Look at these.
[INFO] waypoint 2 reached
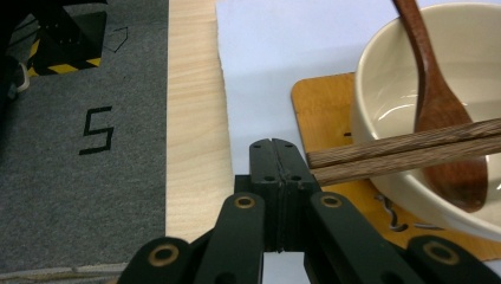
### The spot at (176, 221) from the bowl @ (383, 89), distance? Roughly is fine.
about 16 cm

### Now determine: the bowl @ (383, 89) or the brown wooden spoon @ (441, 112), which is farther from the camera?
the bowl

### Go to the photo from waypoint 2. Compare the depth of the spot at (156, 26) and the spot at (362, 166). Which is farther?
the spot at (156, 26)

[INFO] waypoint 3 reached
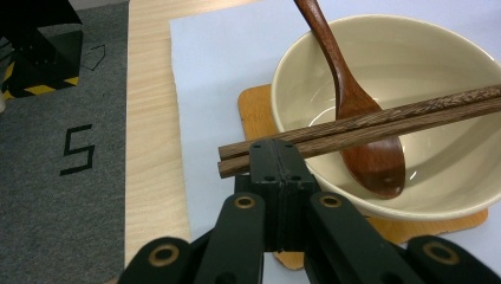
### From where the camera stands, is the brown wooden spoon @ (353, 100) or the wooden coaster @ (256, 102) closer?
the brown wooden spoon

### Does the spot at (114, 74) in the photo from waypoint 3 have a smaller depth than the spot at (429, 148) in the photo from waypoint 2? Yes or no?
no

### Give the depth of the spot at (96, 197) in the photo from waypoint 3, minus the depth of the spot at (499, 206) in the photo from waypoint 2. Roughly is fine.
74 cm

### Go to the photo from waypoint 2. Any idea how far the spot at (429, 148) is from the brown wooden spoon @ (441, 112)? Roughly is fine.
about 5 cm

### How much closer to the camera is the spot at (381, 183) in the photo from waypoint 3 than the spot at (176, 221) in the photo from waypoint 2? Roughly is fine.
3 cm

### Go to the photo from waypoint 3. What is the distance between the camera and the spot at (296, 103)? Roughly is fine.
about 17 cm

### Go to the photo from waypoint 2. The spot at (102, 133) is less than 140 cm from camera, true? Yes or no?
yes

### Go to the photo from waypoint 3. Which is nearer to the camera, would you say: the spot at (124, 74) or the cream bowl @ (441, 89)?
the cream bowl @ (441, 89)

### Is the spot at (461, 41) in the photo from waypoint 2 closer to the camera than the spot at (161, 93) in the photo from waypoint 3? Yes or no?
yes

